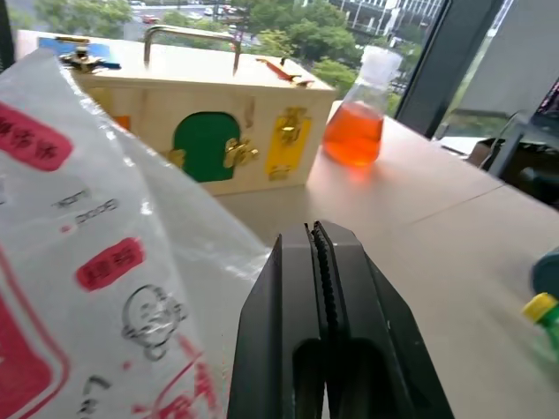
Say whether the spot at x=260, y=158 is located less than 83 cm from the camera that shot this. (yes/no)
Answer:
Yes.
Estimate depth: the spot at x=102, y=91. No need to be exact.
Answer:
~27 cm.
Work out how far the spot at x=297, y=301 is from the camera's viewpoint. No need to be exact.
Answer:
~6 cm.
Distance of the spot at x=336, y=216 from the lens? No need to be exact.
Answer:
~41 cm.
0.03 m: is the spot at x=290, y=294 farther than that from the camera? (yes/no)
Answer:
Yes.
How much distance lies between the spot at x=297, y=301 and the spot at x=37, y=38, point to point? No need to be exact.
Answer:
~37 cm.
